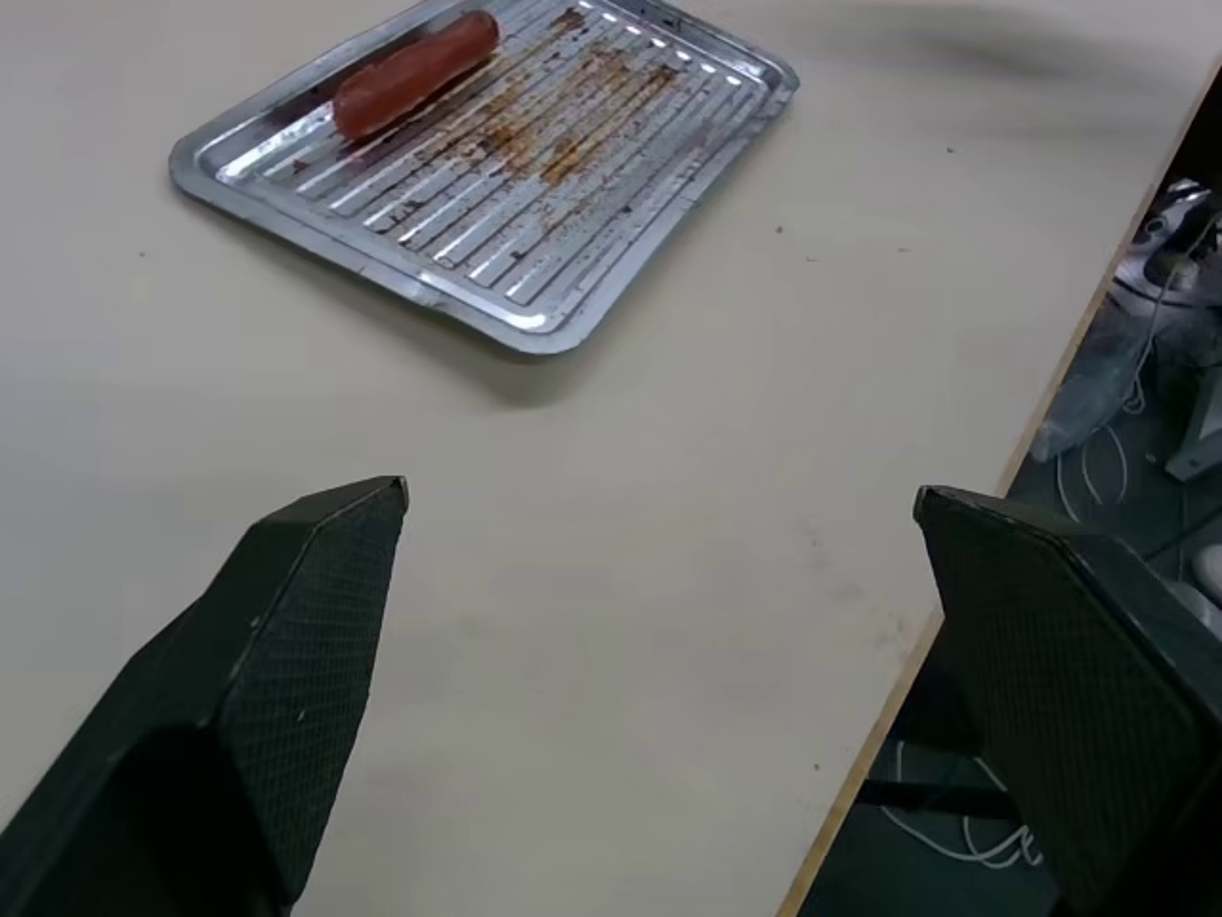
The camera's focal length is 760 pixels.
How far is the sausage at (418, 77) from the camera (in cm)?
25.3
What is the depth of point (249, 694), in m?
0.060
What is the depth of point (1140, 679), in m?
0.061
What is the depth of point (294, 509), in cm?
7.9
